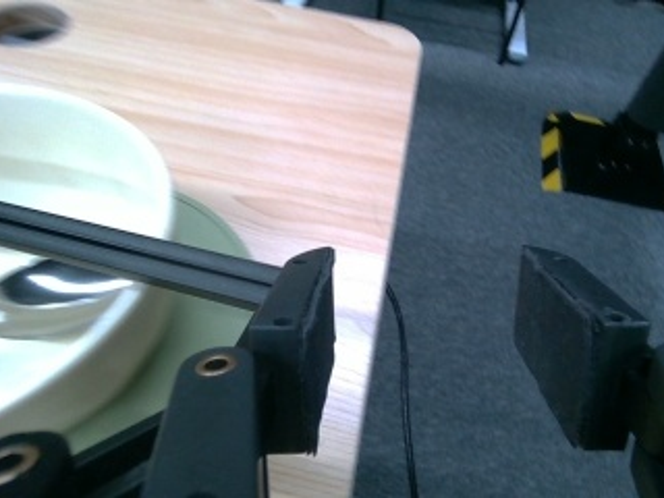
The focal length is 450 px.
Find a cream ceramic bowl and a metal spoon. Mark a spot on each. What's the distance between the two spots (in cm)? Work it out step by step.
Cream ceramic bowl: pixel (46, 154), depth ≈ 16.3 cm
Metal spoon: pixel (50, 295), depth ≈ 14.9 cm
Offset across the image ≈ 5.1 cm
Depth offset = 16.3 − 14.9 = 1.4 cm
Total distance = √(offset across the image² + depth offset²) = √(5.1² + 1.4²) = 5.3 cm
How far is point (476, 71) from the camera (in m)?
1.46
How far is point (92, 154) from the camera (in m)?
0.16
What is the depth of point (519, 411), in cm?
84.9
